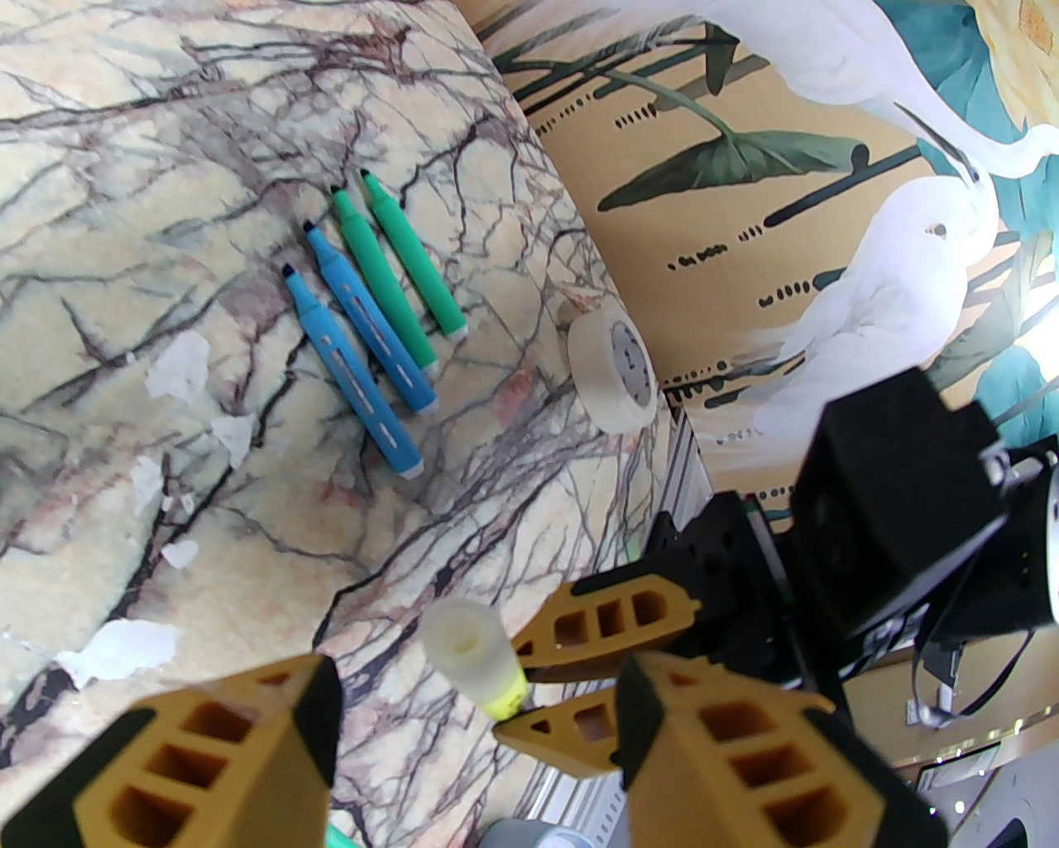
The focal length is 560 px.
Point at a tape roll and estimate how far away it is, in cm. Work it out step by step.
Pixel: (615, 381)
Edge pixels: (592, 312), (632, 430)
Apparent size = sqrt((632 - 592)**2 + (430 - 312)**2) = 125 px
True size ~ 11.2 cm
Distance from the camera = focal length * true size / apparent size = 560 * 11.2 / 125 = 50.2 cm
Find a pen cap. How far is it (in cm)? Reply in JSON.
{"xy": [494, 681], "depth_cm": 10.4}
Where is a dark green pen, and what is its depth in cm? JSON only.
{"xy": [358, 233], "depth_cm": 29.1}
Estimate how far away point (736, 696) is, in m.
0.068
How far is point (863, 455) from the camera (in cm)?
8.4
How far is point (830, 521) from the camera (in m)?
0.096
